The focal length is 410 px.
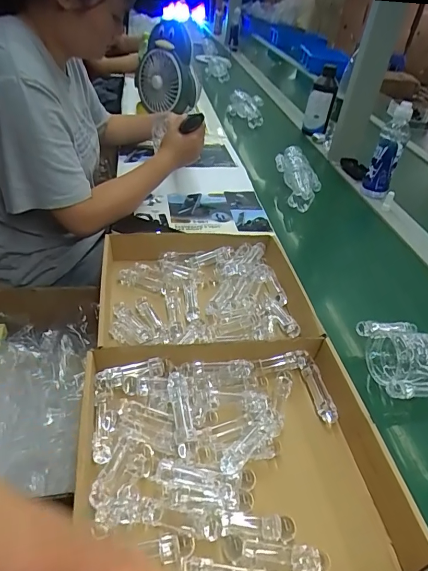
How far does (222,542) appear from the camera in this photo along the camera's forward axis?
1.256 feet

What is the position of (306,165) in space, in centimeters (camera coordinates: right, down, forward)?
(25.7, -33.4, 113.5)

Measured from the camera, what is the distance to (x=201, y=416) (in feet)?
1.586

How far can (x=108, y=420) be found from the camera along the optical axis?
0.435m

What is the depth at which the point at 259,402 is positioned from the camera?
0.488 metres

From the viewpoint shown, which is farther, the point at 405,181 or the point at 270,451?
the point at 405,181

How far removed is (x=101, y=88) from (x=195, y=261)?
196.1 cm

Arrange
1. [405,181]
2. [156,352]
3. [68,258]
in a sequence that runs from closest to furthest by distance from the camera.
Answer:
[156,352] → [68,258] → [405,181]

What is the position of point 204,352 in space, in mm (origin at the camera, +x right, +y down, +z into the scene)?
(-12, 86, 527)

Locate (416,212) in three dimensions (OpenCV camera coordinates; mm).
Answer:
(778, -281, 1567)

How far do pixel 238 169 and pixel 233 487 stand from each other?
0.858 m

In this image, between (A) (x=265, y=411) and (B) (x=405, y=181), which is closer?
(A) (x=265, y=411)

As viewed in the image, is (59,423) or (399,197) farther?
(399,197)

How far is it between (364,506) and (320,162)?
1.177 m

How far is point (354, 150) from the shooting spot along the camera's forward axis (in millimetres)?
1364

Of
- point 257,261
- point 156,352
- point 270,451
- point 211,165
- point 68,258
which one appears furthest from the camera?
point 211,165

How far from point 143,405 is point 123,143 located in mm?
950

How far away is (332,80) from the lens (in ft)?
4.678

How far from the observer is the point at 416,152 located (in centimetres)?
146.2

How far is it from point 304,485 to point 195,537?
135 mm

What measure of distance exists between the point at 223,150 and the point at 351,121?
416 mm

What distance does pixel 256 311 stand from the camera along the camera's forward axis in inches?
25.31

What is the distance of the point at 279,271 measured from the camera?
721mm
